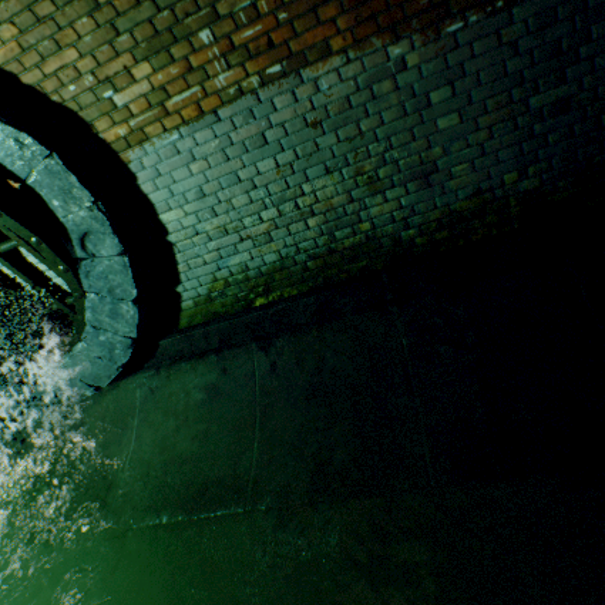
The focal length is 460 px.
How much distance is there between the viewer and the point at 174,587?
10.5 feet

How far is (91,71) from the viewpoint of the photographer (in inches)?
111

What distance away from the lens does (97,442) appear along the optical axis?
170 inches

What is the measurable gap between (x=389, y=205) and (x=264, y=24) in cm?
150

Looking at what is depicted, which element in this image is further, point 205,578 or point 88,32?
point 205,578

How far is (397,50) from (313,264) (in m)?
1.69

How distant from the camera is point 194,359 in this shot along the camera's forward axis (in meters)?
4.24

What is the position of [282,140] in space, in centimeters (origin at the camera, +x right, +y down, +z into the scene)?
(-14, -115, 308)

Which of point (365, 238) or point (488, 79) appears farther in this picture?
point (365, 238)

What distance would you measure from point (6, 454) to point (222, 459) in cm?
266

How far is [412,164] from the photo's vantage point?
314 centimetres

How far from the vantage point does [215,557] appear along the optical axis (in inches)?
128

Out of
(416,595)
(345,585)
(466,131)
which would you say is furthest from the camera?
(466,131)

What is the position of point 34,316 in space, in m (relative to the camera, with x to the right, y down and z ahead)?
(-2.40, 0.11, 4.01)

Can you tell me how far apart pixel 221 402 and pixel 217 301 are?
86 centimetres

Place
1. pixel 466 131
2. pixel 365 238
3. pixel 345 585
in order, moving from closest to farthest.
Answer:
pixel 345 585 → pixel 466 131 → pixel 365 238

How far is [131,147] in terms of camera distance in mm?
3167

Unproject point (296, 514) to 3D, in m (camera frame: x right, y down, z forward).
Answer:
(-0.05, 1.39, 3.23)

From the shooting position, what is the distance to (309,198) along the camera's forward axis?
3352 mm

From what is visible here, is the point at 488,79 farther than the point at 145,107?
No

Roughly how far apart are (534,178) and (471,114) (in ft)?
2.19

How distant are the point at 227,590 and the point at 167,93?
127 inches

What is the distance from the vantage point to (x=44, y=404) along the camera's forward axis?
4676 mm
